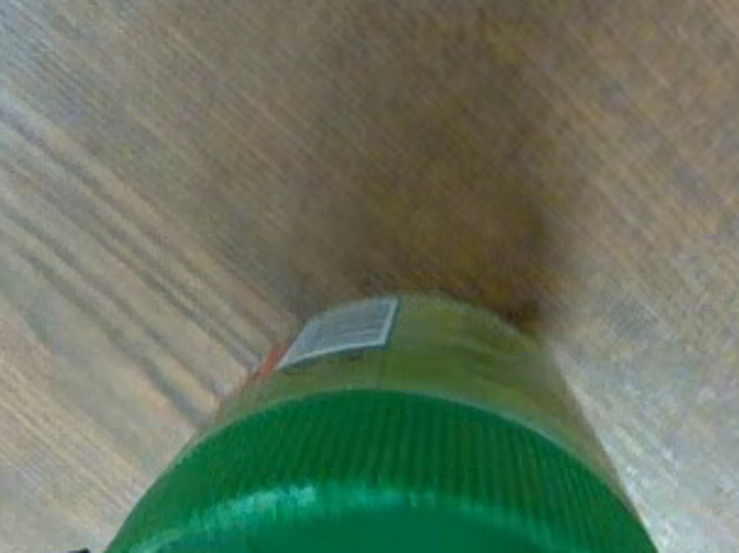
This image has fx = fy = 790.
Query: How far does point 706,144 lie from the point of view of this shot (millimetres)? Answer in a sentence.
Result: It's roughly 155 millimetres from the lens.
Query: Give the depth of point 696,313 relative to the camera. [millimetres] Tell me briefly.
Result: 162 millimetres.
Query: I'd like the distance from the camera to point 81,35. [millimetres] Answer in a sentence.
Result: I'd estimate 159 millimetres.
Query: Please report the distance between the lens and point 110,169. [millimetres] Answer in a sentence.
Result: It's roughly 165 millimetres from the lens.
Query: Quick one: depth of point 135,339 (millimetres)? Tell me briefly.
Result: Close to 174 millimetres.
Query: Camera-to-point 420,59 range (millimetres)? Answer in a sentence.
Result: I'd estimate 155 millimetres.
